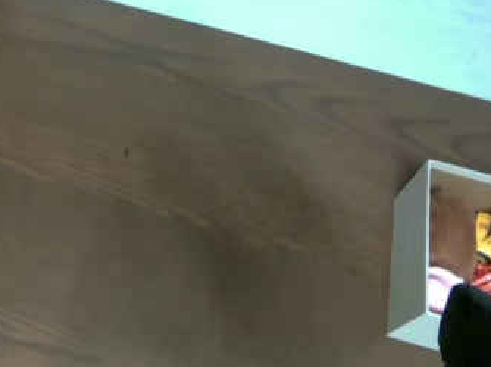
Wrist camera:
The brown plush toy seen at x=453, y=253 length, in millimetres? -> 88 millimetres.
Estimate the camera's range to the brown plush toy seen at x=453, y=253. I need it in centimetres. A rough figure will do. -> Estimated at 53 centimetres.
